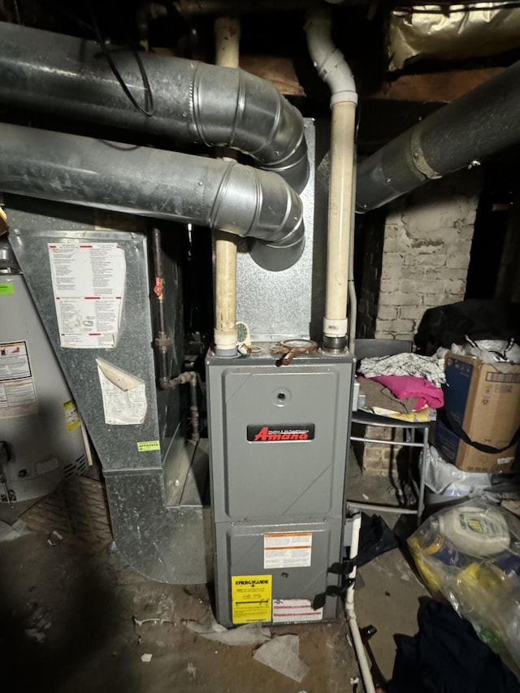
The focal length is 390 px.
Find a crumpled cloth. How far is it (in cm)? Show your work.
Position in the image: (405, 366)
Opposite edges: (359, 364), (444, 369)
Size in the image = √((444 − 359)² + (369 − 364)²) = 85 px
True size ≈ 48.0 cm
Depth = focal length × true size / size in the image = 390 × 48.0 / 85 = 220.2 cm
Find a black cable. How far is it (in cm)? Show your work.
Position in the image: (119, 78)
Opposite edges: (91, 10), (153, 114)
Size in the image = √((153 − 91)² + (114 − 10)²) = 121 px
True size ≈ 37.2 cm
Depth = focal length × true size / size in the image = 390 × 37.2 / 121 = 119.9 cm
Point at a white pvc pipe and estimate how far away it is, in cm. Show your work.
Position in the image: (226, 239)
Opposite edges: (226, 17), (226, 353)
Size in the image = 353 − 17 = 336 px
True size ≈ 124.5 cm
Depth = focal length × true size / size in the image = 390 × 124.5 / 336 = 144.5 cm
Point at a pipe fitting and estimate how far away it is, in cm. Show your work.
Position in the image: (329, 57)
Opposite edges: (311, 10), (346, 101)
Size in the image = √((346 − 311)² + (101 − 10)²) = 97 px
True size ≈ 33.4 cm
Depth = focal length × true size / size in the image = 390 × 33.4 / 97 = 134.3 cm
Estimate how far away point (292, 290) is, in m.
1.773
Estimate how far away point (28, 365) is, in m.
2.230
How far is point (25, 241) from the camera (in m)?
1.489
